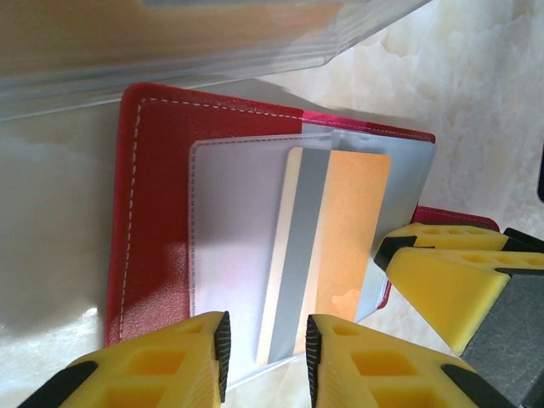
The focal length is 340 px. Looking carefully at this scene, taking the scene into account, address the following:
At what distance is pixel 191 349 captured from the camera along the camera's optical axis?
0.069 m

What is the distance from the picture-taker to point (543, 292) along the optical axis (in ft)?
0.383

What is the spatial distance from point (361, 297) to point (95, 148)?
135 mm

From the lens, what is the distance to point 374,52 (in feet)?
0.439

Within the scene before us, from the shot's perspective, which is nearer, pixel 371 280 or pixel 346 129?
pixel 346 129

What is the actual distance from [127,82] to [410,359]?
89 millimetres

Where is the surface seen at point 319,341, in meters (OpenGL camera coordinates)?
(0.012, -0.031, -0.078)

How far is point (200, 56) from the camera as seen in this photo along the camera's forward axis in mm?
90

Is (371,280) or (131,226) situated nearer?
(131,226)

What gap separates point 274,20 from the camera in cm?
9.7

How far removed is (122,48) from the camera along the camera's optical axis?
7.7 cm

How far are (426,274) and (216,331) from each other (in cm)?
9.3

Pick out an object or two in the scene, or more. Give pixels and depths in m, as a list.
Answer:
- card holder (154, 213): 0.089 m

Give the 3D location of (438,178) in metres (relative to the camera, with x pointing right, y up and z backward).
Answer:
(0.104, 0.017, -0.202)

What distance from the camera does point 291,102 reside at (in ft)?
0.381

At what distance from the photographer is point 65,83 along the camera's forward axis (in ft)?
0.244

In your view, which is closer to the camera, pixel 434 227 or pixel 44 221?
pixel 44 221

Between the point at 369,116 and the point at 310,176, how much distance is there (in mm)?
49
